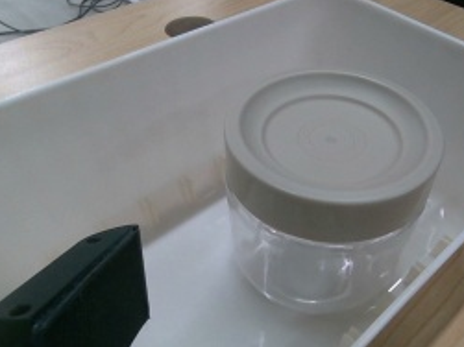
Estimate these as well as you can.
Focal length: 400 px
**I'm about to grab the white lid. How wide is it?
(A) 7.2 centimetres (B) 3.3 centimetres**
(A) 7.2 centimetres

